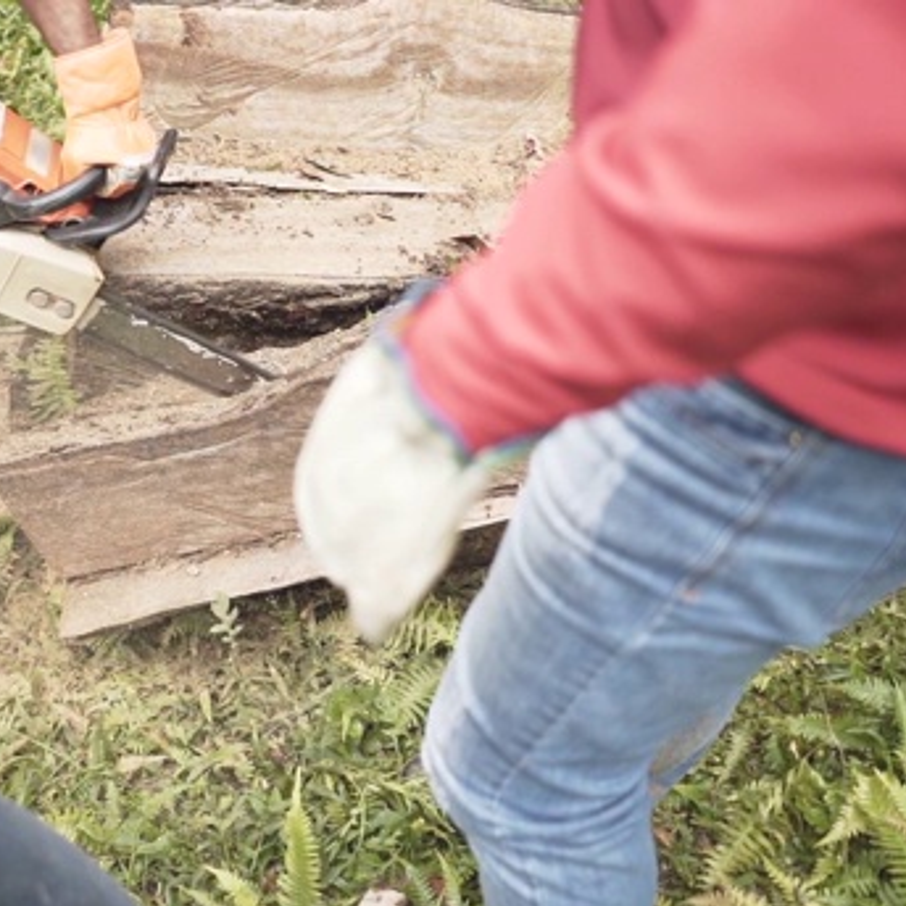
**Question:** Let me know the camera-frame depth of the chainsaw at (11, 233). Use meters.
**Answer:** roughly 2.376 meters

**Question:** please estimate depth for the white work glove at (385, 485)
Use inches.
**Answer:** roughly 55.3 inches

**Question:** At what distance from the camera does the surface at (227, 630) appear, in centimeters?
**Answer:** roughly 235.3 centimeters

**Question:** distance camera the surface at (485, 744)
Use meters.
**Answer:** roughly 1.613 meters

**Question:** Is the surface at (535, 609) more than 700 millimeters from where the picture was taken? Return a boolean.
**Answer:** true

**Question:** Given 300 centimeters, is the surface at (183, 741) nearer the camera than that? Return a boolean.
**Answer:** true

